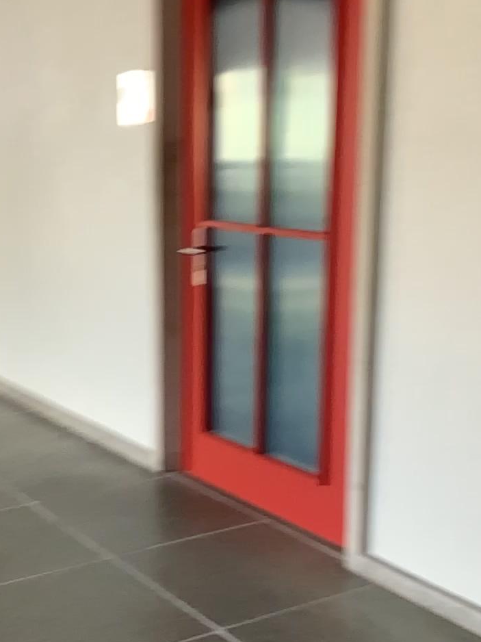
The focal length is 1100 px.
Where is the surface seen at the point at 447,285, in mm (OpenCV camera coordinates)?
(617, -105, 3336)

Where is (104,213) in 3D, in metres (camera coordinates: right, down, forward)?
(-0.62, -0.49, 4.97)

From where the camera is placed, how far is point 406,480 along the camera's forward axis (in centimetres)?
355

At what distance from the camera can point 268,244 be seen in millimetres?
4252

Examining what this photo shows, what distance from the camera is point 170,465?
15.5 feet

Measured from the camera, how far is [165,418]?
15.5ft

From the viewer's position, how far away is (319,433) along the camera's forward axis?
386 centimetres

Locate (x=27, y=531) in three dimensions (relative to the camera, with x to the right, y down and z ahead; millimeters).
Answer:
(-796, 785, 4018)

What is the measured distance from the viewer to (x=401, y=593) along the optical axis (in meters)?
3.52

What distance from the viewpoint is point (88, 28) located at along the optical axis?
495 centimetres

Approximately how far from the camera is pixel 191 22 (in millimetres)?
4407

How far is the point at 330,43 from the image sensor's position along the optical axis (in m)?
3.72
